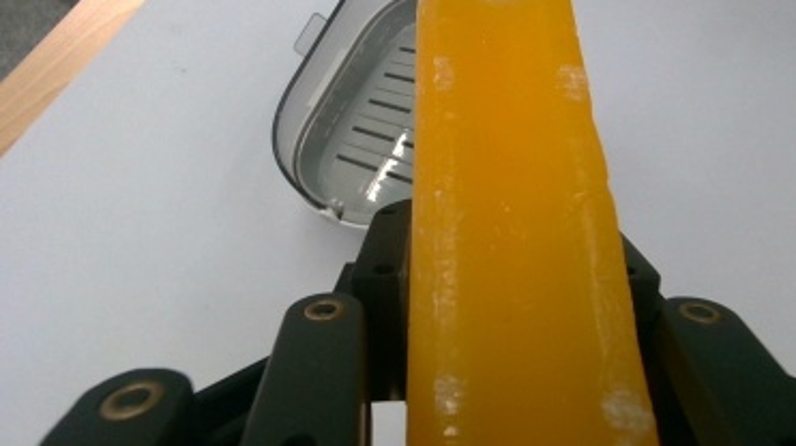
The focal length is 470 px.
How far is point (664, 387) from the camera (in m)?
0.074
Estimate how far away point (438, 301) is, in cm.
7.2
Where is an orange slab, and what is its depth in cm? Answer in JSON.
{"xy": [516, 260], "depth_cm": 7.5}
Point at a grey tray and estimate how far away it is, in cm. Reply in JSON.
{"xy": [350, 131], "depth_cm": 22.4}
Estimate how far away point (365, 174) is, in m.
0.213
